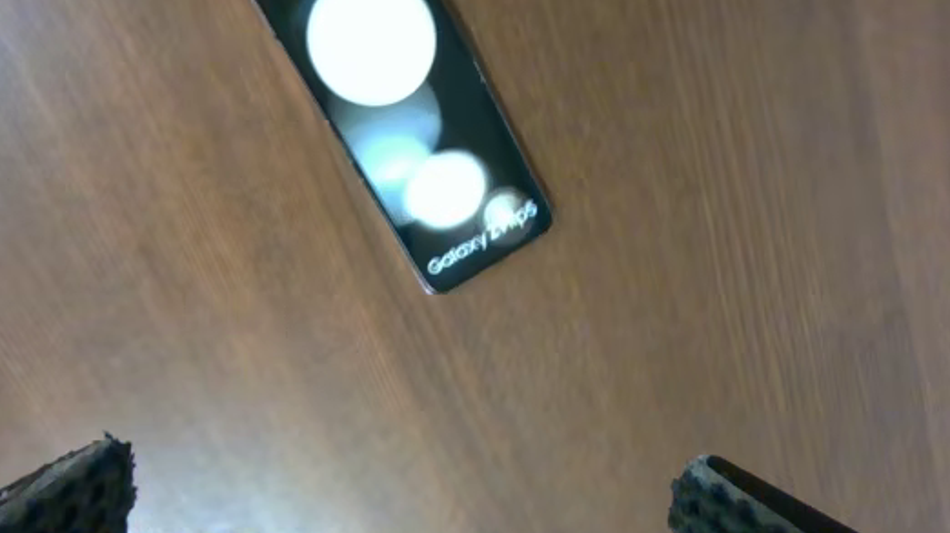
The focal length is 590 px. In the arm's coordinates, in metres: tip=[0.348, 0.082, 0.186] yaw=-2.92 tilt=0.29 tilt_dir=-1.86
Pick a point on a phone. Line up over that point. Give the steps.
Phone: pixel (355, 11)
Where the gripper would land: (356, 260)
Gap right in the image ≈ 0.001 m
Gap up in the image ≈ 0.112 m
Image right, in the arm's axes = (cos(yaw), sin(yaw)) = (cos(-2.92), sin(-2.92)) = (-0.976, -0.220)
Image up, in the arm's axes = (-sin(yaw), cos(yaw)) = (0.220, -0.976)
Move = gap right × image right + gap up × image up = 0.001 × (-0.976, -0.220) + 0.112 × (0.220, -0.976) = (0.024, -0.110) m
Goal = tip + move = (0.348, 0.082) + (0.024, -0.110) = (0.372, -0.028) m
Length of the move = √(0.024² + (-0.110)²) = 0.113 m
Lined up before the move (within 0.02 m)? 0.113 ≥ 0.02, so no
